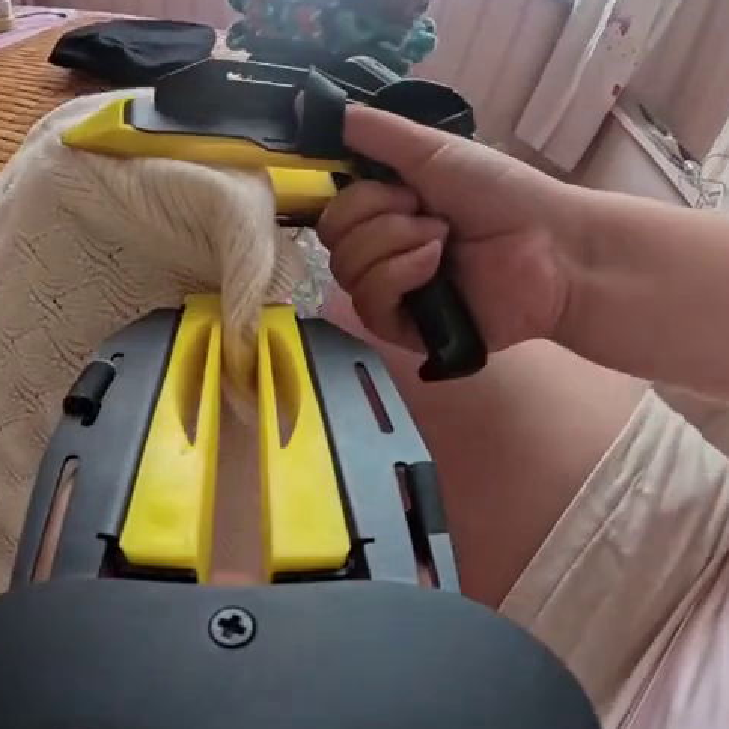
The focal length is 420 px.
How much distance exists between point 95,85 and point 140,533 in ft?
2.820

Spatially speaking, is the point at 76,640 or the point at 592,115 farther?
the point at 592,115

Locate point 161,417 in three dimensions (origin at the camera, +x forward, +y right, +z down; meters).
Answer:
(0.079, -0.040, 0.012)

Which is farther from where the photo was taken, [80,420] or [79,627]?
[80,420]

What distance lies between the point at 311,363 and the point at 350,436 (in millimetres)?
22

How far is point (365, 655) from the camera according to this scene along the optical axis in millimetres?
51

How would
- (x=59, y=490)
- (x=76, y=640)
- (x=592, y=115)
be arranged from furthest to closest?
1. (x=592, y=115)
2. (x=59, y=490)
3. (x=76, y=640)

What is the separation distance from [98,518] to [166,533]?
0.039 ft

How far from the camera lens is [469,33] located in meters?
1.324

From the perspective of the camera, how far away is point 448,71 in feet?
4.766

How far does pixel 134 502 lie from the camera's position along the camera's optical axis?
0.064 metres

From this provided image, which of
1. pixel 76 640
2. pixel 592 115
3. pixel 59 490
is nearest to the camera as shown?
pixel 76 640

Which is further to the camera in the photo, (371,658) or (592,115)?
(592,115)

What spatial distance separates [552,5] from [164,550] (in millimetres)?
1943

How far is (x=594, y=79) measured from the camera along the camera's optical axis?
1225mm

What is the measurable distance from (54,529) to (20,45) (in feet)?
4.064

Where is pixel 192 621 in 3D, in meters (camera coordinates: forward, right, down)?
(0.049, -0.020, 0.035)

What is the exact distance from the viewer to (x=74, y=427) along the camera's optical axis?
70 mm

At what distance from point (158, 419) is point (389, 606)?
0.055m

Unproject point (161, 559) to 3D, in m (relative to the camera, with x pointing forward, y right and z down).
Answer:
(0.060, -0.030, 0.033)

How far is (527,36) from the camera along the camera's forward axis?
130.8cm

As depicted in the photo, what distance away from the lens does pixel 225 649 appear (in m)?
0.047

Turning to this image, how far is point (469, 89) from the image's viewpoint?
4.921 feet
